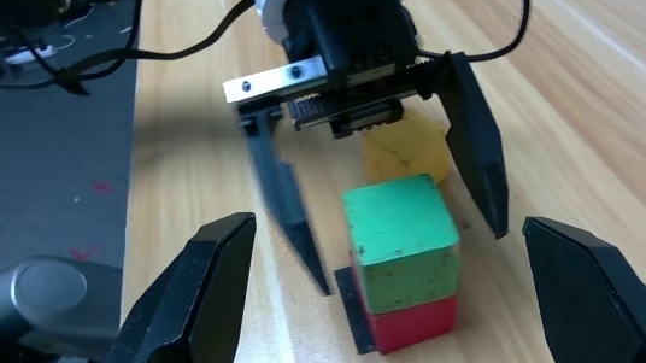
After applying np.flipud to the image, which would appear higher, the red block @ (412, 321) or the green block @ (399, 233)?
The red block
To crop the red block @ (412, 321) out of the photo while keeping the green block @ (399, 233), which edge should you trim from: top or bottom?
Bottom
